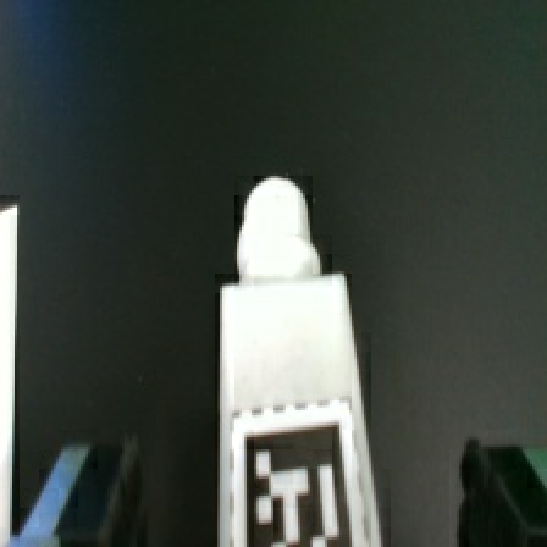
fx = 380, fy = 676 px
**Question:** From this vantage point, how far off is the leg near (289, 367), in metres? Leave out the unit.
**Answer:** 0.084

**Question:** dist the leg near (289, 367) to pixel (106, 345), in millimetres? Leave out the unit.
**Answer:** 68

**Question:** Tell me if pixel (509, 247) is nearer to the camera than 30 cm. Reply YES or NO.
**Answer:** YES

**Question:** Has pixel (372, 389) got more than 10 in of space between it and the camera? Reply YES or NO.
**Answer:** NO

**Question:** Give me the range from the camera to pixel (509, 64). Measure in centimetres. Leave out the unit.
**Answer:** 17.5

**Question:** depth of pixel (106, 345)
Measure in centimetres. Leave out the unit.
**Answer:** 12.2

